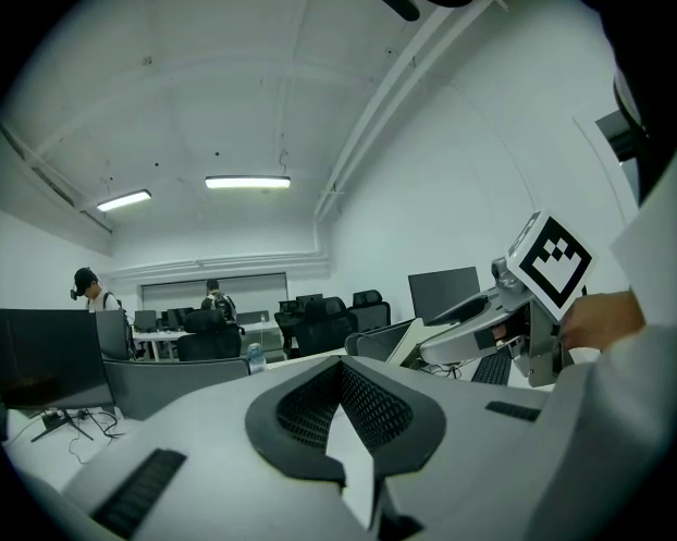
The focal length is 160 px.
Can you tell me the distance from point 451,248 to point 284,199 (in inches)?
129.33

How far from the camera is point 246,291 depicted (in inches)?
133.01

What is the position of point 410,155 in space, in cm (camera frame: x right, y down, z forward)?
(77.5, -123.8, 147.4)

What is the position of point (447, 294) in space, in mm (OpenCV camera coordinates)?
(508, 110, 679)

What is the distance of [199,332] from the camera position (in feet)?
3.173

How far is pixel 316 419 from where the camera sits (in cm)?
7.5

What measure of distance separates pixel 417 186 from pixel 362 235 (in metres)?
1.172

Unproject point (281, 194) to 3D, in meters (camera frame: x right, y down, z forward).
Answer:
(-1.189, -1.600, 3.158)

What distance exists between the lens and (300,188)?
3.137 meters

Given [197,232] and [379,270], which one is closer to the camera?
[379,270]

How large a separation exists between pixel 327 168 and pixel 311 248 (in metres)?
1.641

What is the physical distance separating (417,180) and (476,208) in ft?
2.289

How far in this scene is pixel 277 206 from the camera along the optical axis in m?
3.405

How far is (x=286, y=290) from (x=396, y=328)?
10.887 feet

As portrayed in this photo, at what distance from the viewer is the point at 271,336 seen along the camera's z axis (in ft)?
10.433

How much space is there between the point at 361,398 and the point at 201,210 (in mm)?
4257

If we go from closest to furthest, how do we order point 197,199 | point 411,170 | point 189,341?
point 189,341 < point 411,170 < point 197,199

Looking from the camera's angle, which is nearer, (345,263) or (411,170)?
(411,170)

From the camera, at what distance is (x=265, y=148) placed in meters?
2.088

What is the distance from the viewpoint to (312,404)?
0.246 ft

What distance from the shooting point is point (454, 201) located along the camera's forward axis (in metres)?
1.154

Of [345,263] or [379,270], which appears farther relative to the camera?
[345,263]

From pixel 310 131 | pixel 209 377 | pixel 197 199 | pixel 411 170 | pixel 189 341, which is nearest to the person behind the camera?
pixel 209 377
